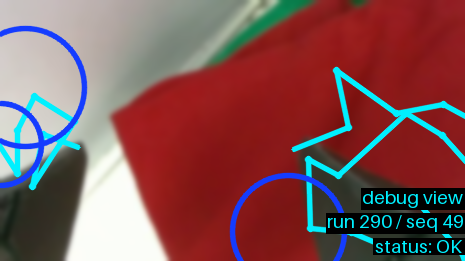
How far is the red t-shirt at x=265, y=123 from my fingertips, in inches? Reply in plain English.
Distance from the fingertips to the red t-shirt at x=265, y=123: 3.9 in.
